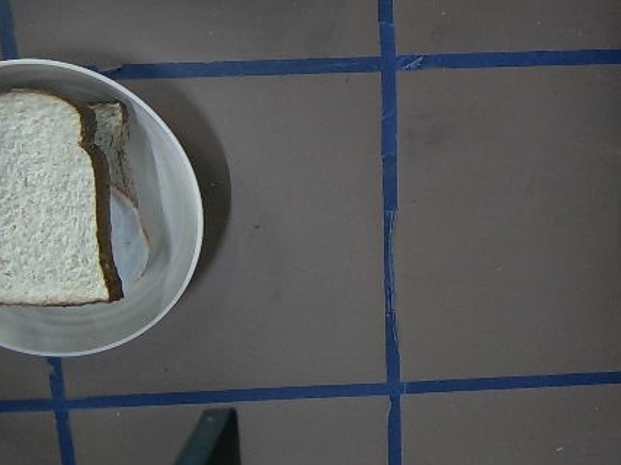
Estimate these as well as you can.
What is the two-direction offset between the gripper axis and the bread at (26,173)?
23.9 cm left; 3.1 cm up
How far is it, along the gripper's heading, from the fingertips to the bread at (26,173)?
26.6 cm
